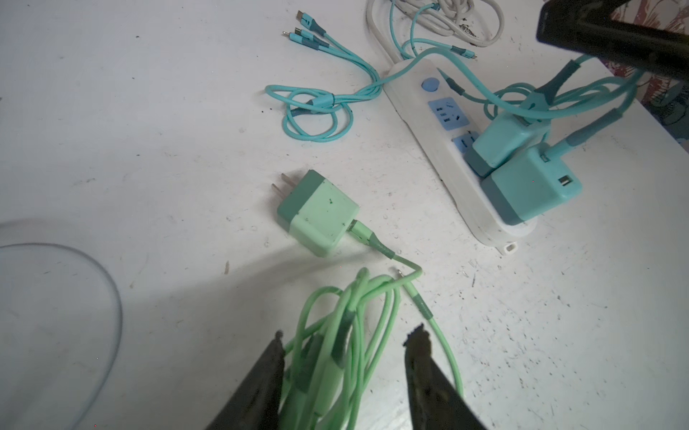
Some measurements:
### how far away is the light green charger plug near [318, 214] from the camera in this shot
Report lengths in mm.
161

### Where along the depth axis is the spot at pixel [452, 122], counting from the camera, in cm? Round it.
23

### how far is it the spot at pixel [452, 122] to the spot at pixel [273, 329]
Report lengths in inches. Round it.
9

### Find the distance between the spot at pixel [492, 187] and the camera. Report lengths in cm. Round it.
19

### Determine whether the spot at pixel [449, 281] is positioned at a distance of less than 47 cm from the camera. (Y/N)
Y.

